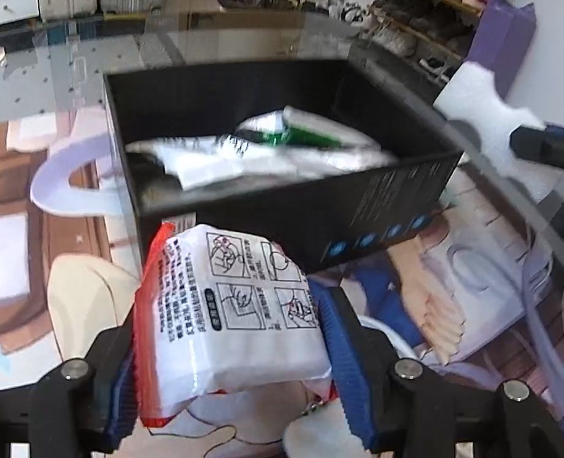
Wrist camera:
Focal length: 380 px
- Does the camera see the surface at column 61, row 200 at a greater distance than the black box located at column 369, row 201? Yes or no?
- yes
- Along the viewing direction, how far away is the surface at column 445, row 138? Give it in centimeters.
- 20 cm or so.
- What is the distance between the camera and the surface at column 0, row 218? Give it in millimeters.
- 189 mm or so.
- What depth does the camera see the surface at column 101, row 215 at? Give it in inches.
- Its depth is about 8 in.
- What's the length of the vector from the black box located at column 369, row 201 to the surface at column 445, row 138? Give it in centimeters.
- It's about 7 cm.
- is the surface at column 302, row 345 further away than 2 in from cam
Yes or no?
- yes
